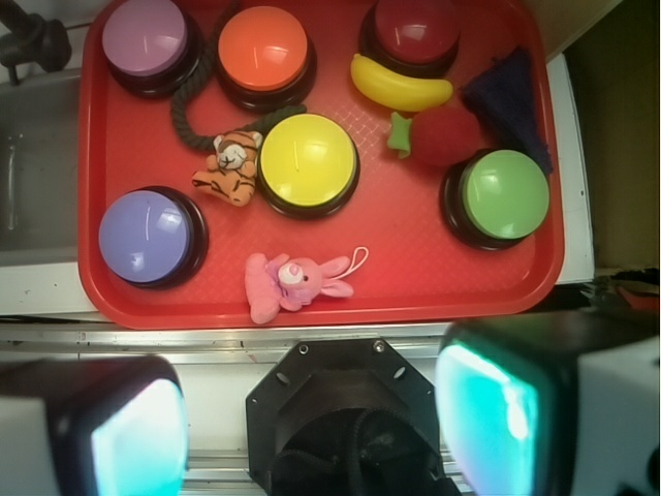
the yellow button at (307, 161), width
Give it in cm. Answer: 8.0
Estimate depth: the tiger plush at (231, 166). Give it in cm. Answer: 26.3
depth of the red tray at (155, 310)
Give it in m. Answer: 0.284
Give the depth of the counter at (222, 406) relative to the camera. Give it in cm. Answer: 28.2
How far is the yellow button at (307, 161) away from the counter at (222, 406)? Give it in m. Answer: 0.212
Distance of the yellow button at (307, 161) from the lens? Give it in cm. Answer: 26.0
